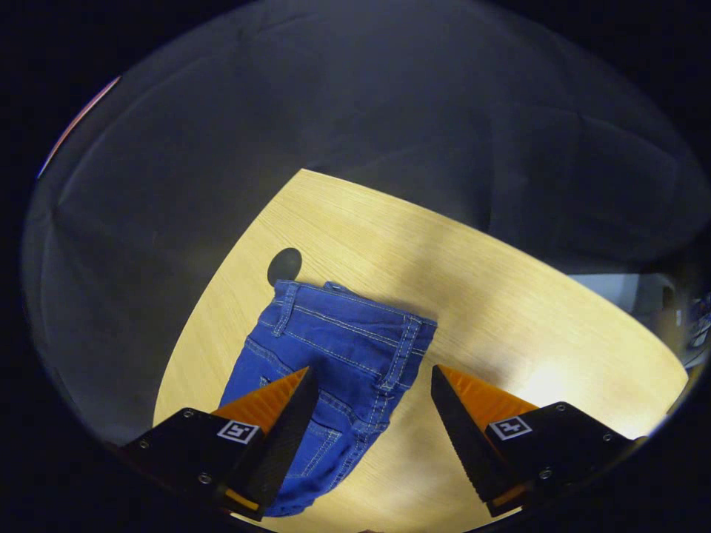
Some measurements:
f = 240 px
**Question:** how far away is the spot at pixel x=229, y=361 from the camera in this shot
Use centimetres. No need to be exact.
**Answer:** 25 cm

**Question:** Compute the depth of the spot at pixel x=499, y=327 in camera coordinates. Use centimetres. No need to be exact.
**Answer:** 14 cm

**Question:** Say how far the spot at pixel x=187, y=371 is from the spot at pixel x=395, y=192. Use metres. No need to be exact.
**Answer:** 0.55 m

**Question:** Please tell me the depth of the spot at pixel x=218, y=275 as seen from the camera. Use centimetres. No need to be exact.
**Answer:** 34 cm

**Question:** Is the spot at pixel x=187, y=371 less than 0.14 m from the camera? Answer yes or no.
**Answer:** no

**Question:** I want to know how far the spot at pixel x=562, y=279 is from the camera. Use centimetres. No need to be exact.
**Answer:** 13 cm

